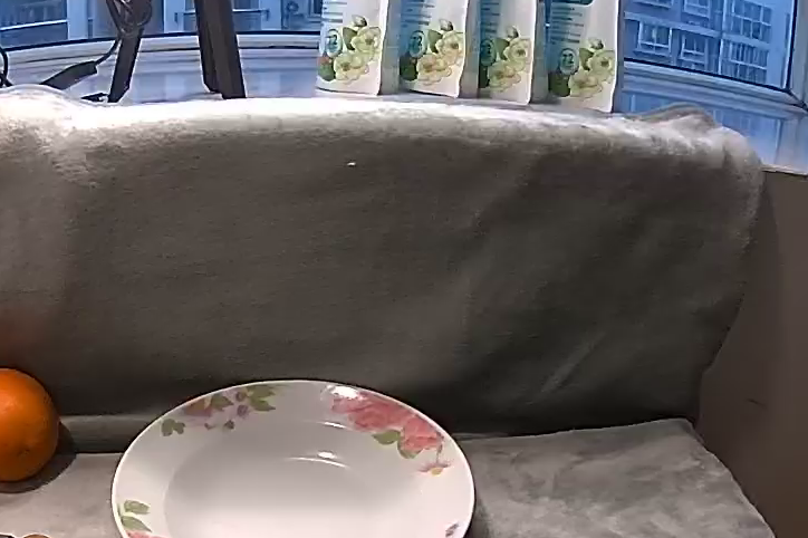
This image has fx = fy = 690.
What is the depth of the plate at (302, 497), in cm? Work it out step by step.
Real size ≈ 17.8 cm
Edge pixels: (112, 497), (473, 497)
Size in the image = 473 - 112 = 361 px
Depth = focal length × real size / size in the image = 690 × 17.8 / 361 = 34.0 cm
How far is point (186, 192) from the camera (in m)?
0.346
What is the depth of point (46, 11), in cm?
96.8
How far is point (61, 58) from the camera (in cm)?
99.2
